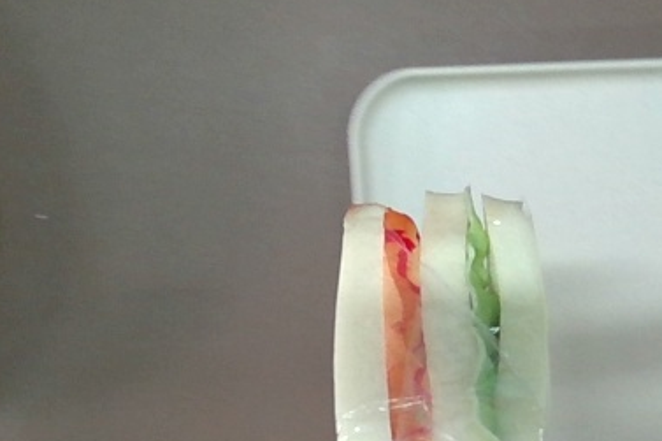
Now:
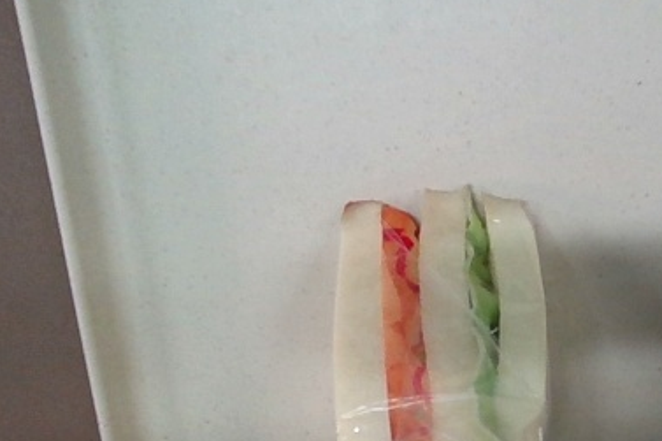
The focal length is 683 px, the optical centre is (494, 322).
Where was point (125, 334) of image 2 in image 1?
hidden
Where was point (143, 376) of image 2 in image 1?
hidden
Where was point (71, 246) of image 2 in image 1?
hidden
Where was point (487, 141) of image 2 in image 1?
[581, 206]
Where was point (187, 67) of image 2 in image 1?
[429, 167]
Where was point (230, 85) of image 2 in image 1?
[452, 176]
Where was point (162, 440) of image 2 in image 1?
hidden
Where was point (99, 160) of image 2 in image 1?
hidden
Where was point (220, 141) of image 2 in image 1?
hidden
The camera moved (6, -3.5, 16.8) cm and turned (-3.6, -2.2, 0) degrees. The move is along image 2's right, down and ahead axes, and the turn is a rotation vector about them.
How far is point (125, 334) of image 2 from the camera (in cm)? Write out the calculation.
Same point in image 1: hidden, so can't triangulate
Estimated depth: about 19.7 cm
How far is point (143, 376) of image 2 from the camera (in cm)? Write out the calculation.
Same point in image 1: hidden, so can't triangulate
Estimated depth: about 20.0 cm
